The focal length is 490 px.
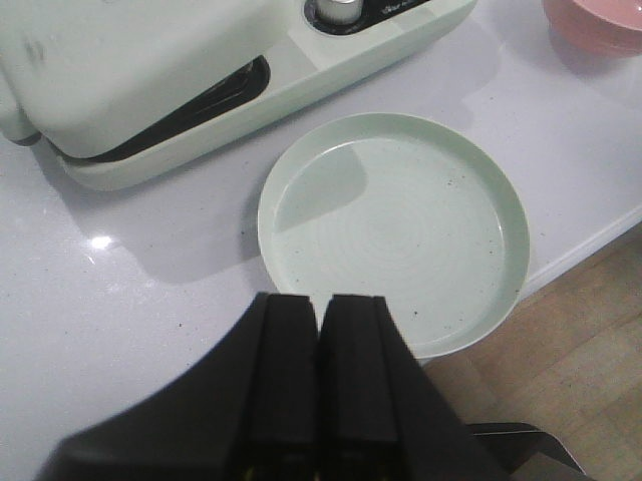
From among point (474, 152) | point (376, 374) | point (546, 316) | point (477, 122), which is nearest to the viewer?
point (376, 374)

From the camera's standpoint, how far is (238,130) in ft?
1.13

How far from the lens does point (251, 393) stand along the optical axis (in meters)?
0.08

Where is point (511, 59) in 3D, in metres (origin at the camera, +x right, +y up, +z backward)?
(0.169, 0.142, -0.442)

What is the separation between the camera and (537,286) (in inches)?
13.46

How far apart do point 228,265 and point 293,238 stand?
0.05 meters

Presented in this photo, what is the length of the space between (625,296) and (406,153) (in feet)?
3.50

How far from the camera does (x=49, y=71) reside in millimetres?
270

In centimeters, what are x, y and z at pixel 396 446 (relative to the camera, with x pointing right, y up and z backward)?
(1.1, -3.2, -7.0)

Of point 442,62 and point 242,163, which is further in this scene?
point 442,62

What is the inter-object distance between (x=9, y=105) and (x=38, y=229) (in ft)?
0.32

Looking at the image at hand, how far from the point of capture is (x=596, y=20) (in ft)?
1.28

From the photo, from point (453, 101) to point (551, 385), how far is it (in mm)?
897

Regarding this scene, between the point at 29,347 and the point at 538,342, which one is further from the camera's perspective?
the point at 538,342

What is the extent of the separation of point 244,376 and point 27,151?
0.36 metres

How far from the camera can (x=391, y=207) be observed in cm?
35.8

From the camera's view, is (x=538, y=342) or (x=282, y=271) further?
(x=538, y=342)

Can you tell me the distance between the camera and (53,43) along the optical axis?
0.28 m

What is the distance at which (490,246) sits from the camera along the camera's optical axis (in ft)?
1.14

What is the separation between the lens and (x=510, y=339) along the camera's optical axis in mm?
1123

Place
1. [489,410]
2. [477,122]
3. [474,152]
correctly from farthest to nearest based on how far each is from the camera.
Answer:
[489,410] → [477,122] → [474,152]

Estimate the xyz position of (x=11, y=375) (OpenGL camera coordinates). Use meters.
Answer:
(-0.186, -0.094, -0.296)

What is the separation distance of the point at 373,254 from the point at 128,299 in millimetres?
165
